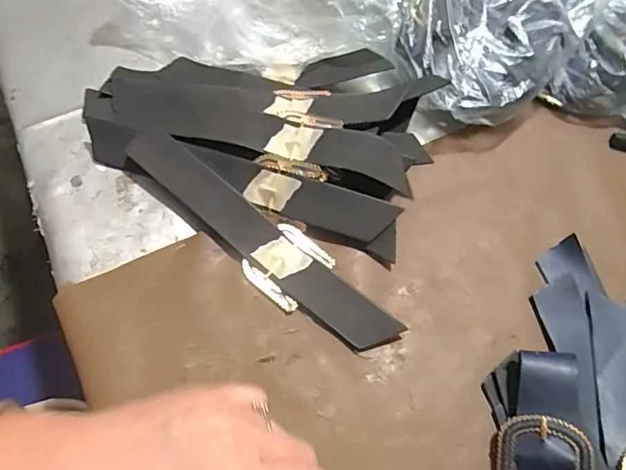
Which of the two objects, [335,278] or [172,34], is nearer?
[335,278]

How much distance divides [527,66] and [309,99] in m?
0.165

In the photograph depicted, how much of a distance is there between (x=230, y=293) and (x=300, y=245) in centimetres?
5.7

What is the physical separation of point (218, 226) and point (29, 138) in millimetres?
171

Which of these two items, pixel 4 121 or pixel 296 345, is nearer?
pixel 296 345

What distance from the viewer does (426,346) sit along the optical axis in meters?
0.310

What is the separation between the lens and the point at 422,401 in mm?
292

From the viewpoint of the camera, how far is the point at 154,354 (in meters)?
0.294

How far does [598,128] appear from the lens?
15.80 inches

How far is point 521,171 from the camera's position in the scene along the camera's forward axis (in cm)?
37.6

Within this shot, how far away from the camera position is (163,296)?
31.1cm

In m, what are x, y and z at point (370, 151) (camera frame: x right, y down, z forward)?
(0.039, -0.058, 0.331)

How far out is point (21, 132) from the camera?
0.367m

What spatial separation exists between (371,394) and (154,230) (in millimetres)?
182

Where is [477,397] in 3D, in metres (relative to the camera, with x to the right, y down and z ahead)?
(0.101, 0.100, 0.294)

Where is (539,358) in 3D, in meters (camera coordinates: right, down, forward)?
(0.136, 0.074, 0.287)

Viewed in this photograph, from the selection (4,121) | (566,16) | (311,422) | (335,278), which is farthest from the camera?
(4,121)

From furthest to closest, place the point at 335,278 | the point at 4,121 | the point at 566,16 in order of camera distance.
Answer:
the point at 4,121
the point at 566,16
the point at 335,278

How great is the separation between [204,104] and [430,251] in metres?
0.200

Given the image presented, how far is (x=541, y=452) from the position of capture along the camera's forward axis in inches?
10.50

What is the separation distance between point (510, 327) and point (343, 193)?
14.4cm

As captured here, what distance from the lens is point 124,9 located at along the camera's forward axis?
0.400m

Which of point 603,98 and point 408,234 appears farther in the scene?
point 603,98
